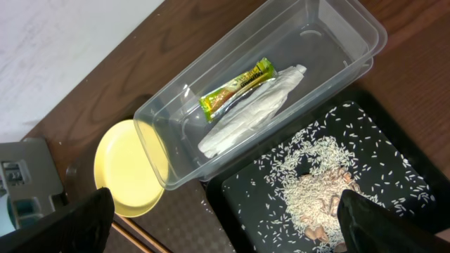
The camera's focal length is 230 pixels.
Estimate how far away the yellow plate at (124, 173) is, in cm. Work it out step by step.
True size ≈ 18.1 cm
Opposite edges: (105, 133), (141, 214)
Apparent size = √((141 − 105)² + (214 − 133)²) = 89 px
Distance from the camera = focal length × true size / apparent size = 230 × 18.1 / 89 = 46.8 cm
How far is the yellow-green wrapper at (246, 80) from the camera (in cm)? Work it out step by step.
True size ≈ 13.2 cm
Opposite edges: (204, 110), (271, 63)
Apparent size = √((271 − 204)² + (110 − 63)²) = 82 px
Distance from the camera = focal length × true size / apparent size = 230 × 13.2 / 82 = 37.0 cm
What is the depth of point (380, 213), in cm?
7.2
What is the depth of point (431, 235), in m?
0.060
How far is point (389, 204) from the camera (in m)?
0.293
